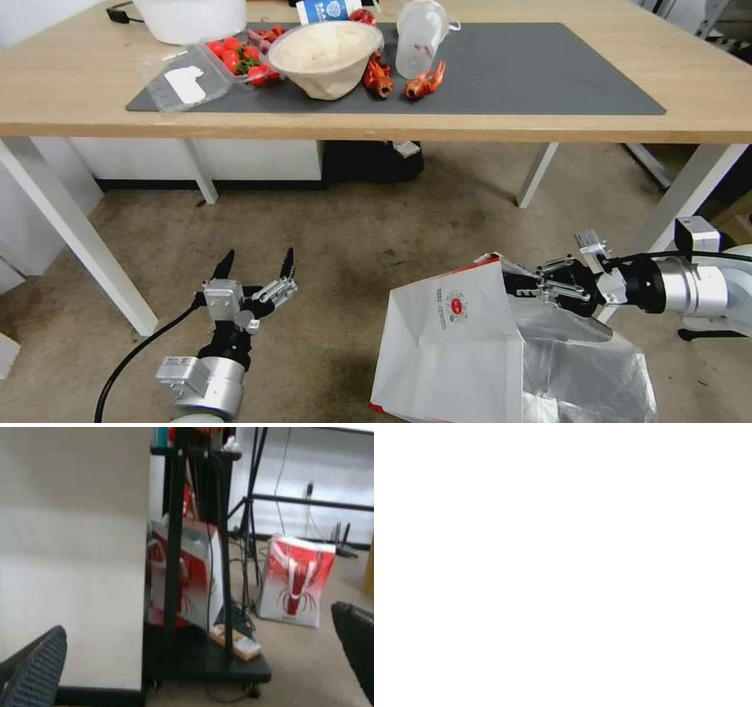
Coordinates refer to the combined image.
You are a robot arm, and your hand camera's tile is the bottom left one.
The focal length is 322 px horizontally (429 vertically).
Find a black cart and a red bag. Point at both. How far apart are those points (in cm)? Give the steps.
Black cart: at (174, 554), depth ≈ 95.8 cm
Red bag: at (295, 580), depth ≈ 145.5 cm
Gap in the image plane ≈ 55.3 cm
Depth gap = 145.5 - 95.8 = 49.7 cm
Straight-line distance = sqrt(gap in the image plane^2 + depth gap^2) = sqrt(55.3^2 + 49.7^2) = 74.4 cm
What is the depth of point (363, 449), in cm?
281.6
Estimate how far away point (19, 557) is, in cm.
81.1
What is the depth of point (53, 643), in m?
0.10
